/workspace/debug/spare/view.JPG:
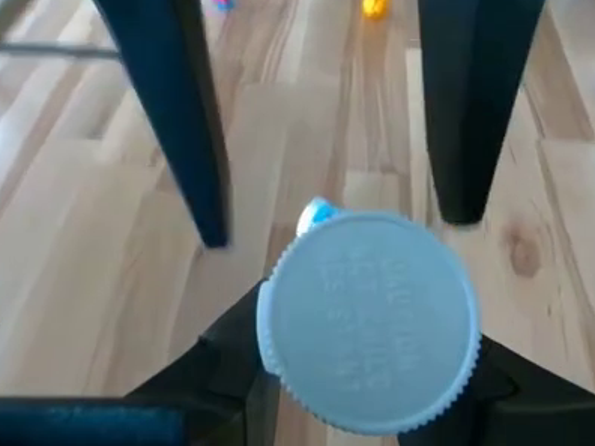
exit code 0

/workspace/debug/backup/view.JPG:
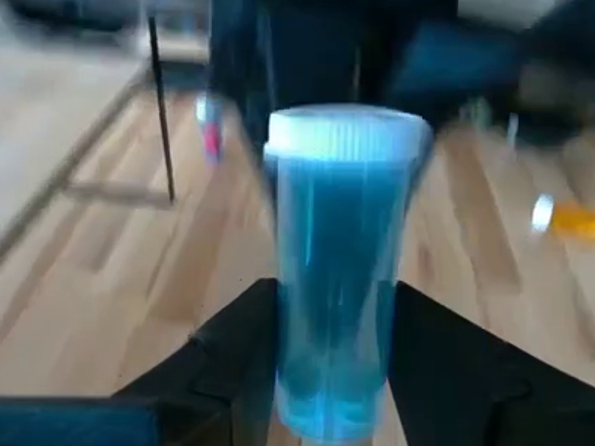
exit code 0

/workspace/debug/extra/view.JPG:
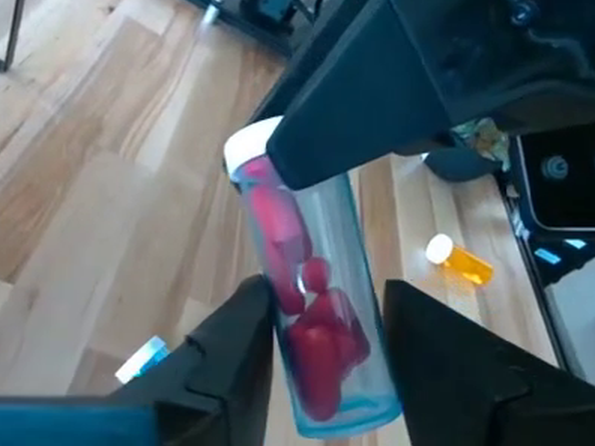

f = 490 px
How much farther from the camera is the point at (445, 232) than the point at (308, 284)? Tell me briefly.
0.410 metres farther.

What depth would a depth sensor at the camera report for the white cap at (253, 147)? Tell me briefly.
It's roughly 0.102 metres from the lens.

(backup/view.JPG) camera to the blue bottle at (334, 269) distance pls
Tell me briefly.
0.090 metres or so.

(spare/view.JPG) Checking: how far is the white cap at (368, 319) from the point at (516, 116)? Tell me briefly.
About 0.352 metres, straight-line.

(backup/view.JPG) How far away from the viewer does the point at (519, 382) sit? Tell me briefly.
About 0.063 metres from the camera.

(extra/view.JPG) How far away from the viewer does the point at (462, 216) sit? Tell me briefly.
Depth: 0.544 metres.

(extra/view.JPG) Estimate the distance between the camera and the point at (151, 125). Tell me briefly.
Depth: 0.371 metres.

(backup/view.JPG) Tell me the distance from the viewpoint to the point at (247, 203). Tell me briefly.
Depth: 0.486 metres.

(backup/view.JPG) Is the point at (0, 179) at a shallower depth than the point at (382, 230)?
No

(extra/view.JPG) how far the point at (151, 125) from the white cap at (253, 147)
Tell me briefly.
Roughly 0.294 metres.

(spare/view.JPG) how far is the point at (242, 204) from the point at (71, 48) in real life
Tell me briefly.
Straight line: 0.244 metres.

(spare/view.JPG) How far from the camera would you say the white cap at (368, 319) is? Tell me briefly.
About 0.062 metres.

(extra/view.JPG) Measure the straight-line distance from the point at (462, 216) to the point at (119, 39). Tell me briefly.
Close to 0.392 metres.

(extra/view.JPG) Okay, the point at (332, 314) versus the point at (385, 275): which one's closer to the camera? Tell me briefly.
The point at (332, 314) is closest.

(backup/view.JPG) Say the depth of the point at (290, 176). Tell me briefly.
That's 0.088 metres.

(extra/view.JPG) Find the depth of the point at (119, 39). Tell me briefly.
I'd say 0.413 metres.

